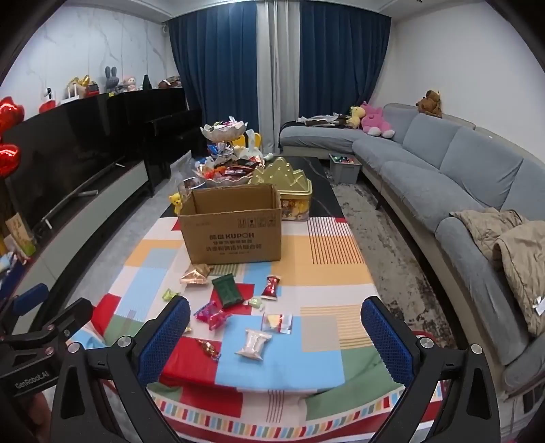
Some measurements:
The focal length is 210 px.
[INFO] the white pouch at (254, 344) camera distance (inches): 13
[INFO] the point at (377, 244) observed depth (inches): 47
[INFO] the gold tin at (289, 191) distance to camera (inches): 25
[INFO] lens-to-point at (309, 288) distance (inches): 18
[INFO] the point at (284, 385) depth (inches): 11
